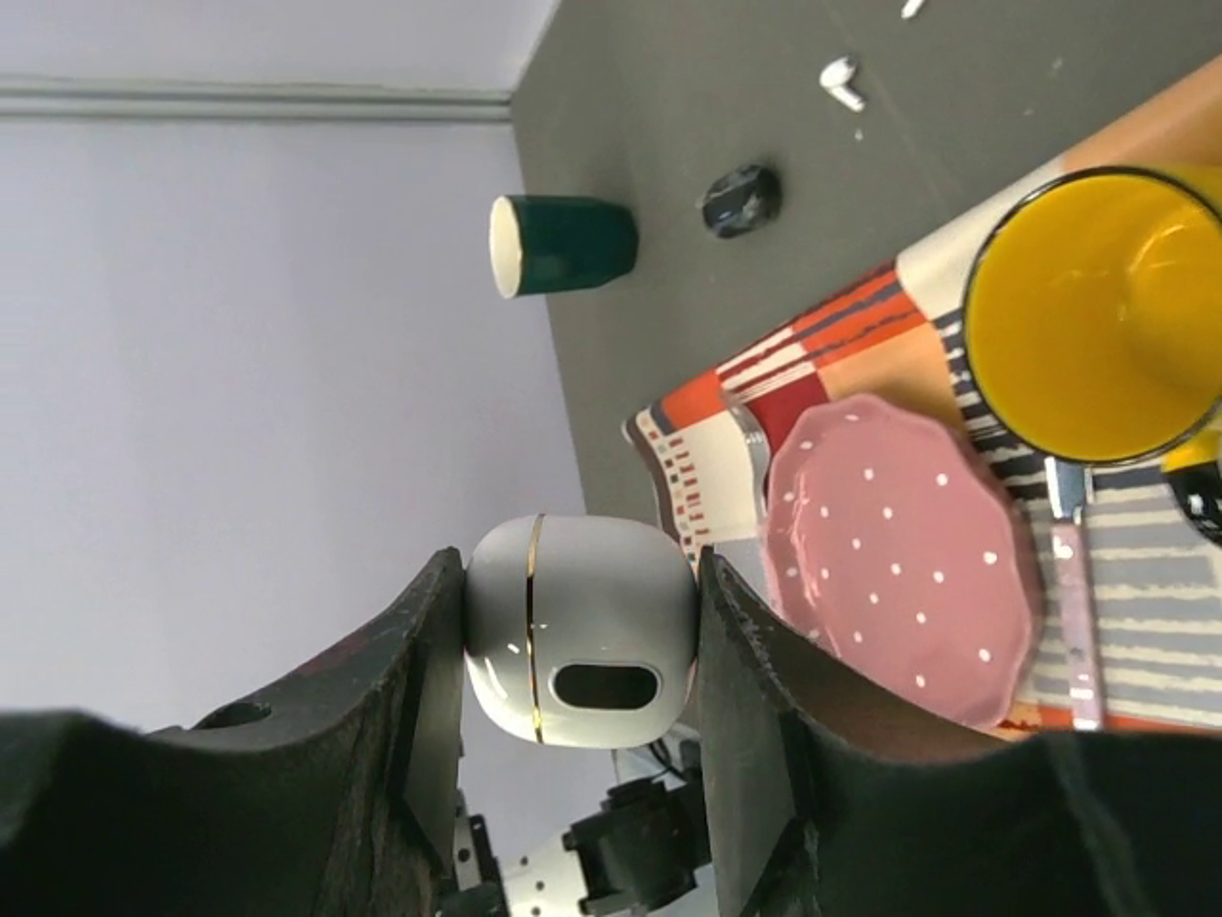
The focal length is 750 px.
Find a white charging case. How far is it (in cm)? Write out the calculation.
Pixel: (579, 612)
Endpoints: (581, 518), (581, 746)
Span in pixels = 746 - 518 = 228 px
Physical span ≈ 4.5 cm
Distance from the camera = focal length × physical span / span in pixels = 750 × 4.5 / 228 = 14.8 cm
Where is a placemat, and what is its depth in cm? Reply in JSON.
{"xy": [884, 335], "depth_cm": 39.9}
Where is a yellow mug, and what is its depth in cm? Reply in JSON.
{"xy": [1093, 300], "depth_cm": 27.4}
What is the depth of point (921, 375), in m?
0.39
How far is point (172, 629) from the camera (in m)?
0.75
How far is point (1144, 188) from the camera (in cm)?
20.6
